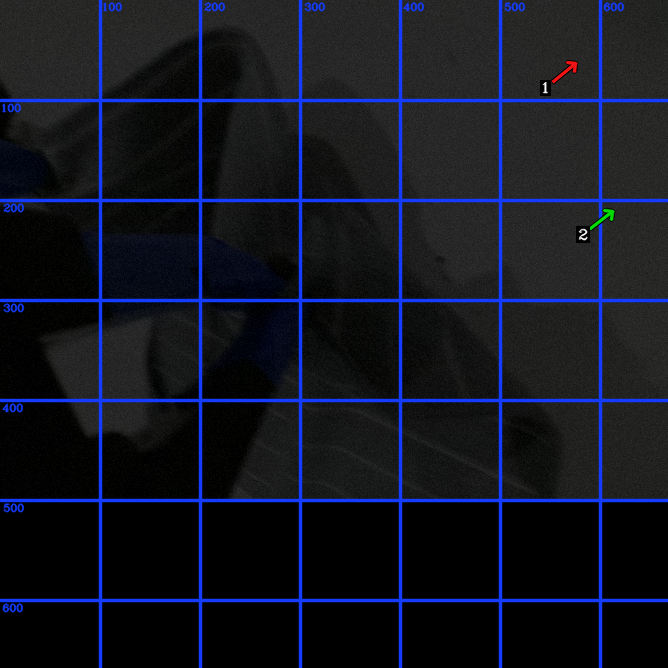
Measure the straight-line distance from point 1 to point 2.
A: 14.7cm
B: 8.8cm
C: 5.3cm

C

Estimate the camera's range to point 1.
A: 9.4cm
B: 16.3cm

B

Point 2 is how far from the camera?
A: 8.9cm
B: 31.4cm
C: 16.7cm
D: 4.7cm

C

